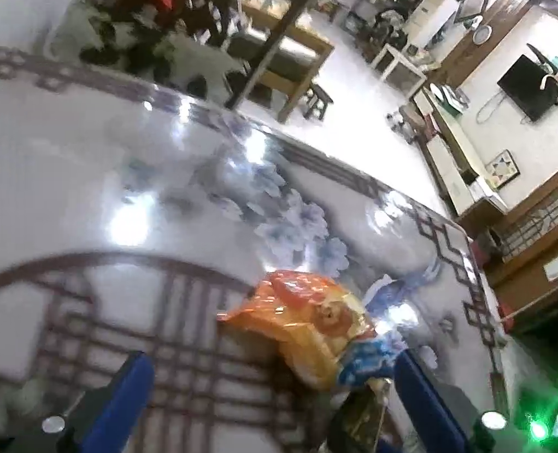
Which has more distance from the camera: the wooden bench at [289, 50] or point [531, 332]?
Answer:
point [531, 332]
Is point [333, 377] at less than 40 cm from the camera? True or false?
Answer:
true
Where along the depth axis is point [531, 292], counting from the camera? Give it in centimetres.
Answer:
~188.9 cm
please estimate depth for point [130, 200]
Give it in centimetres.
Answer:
~26.9 cm
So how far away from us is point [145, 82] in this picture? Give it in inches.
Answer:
~15.1 in
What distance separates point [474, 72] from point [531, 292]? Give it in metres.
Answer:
~2.693 m
